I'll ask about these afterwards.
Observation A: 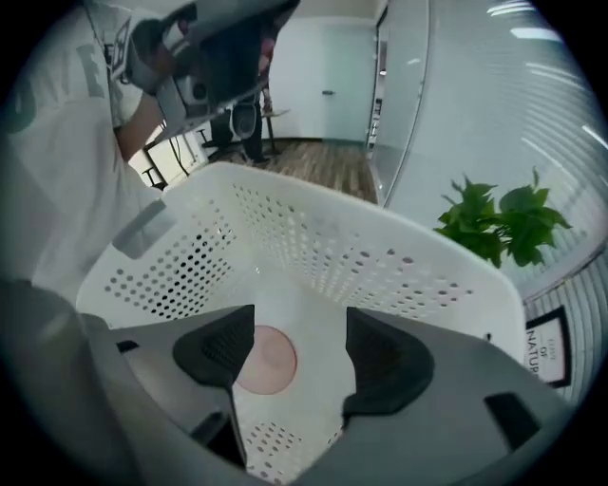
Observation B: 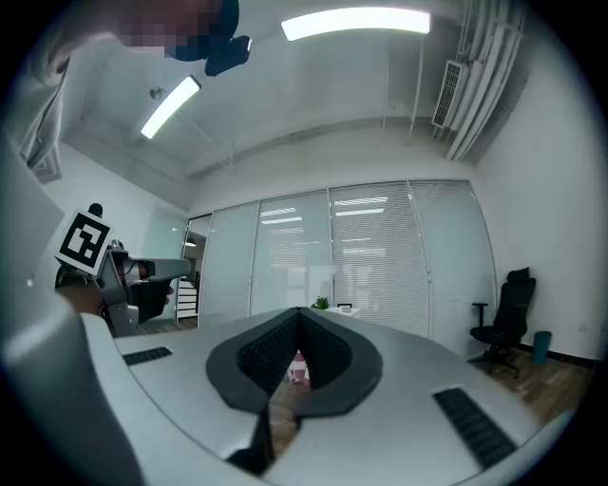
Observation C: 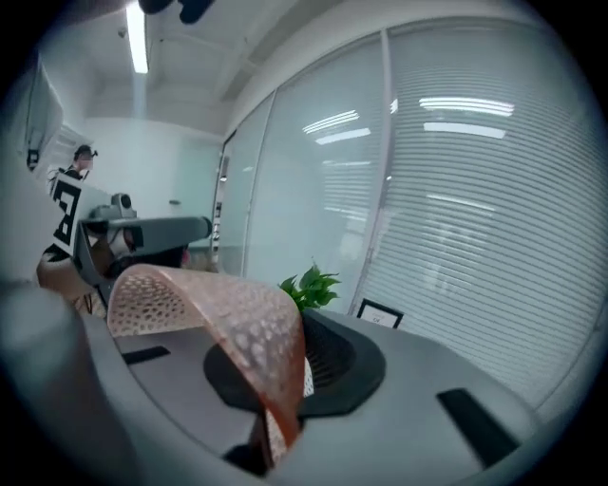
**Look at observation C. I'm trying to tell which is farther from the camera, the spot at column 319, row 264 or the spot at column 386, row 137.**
the spot at column 319, row 264

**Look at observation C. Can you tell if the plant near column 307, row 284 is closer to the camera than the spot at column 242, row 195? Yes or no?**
yes

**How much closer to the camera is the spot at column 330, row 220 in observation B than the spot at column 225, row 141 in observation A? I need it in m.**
0.61 m

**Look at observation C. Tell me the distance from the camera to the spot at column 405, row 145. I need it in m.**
~0.41 m

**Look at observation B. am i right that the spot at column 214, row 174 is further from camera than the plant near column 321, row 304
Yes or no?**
yes

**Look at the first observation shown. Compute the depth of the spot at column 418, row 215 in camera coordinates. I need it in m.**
~0.73 m

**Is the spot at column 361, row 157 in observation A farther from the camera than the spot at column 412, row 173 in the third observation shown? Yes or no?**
yes

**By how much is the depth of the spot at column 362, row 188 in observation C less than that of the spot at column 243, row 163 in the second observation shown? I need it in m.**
2.18 m

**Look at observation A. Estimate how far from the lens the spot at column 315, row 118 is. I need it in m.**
~2.44 m

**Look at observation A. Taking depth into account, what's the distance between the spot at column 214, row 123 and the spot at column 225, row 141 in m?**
~0.44 m

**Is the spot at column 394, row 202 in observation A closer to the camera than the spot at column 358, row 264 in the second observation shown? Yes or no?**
yes

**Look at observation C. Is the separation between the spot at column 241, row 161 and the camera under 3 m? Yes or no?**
yes

